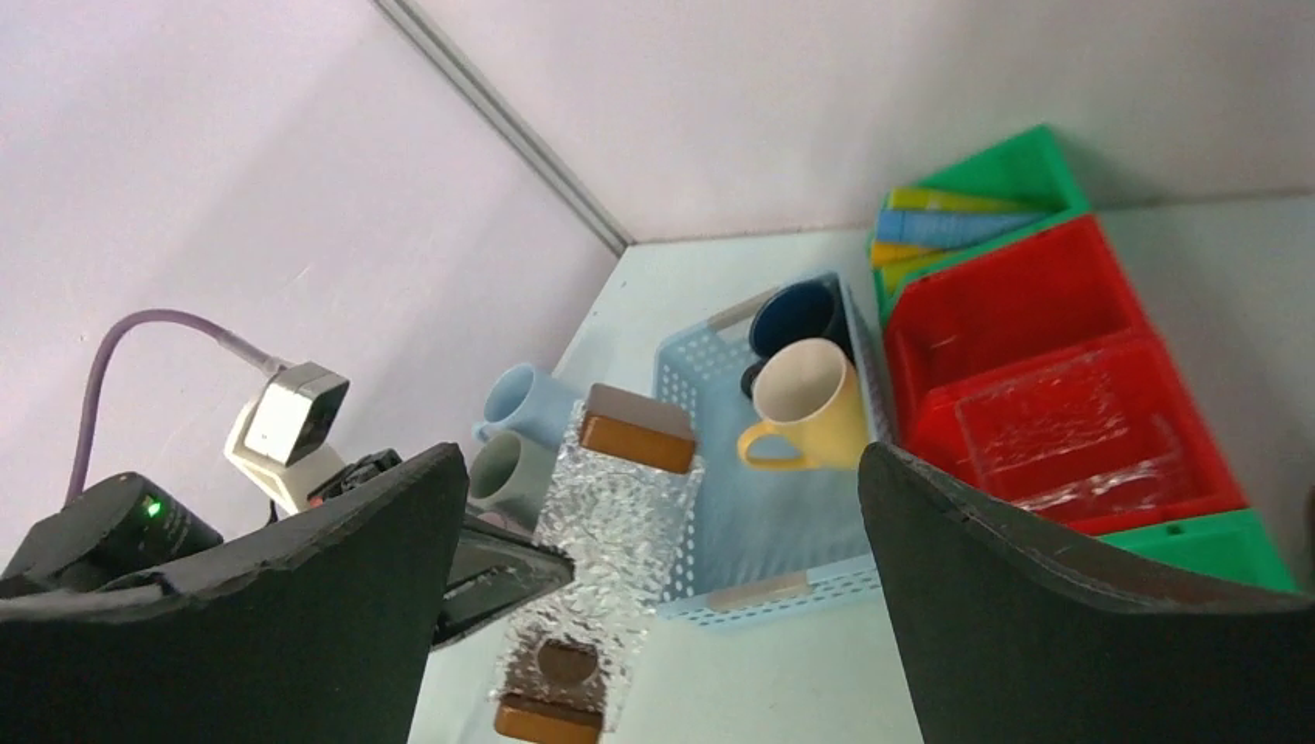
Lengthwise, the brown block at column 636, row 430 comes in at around 6 centimetres.
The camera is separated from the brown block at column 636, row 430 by 34 centimetres.
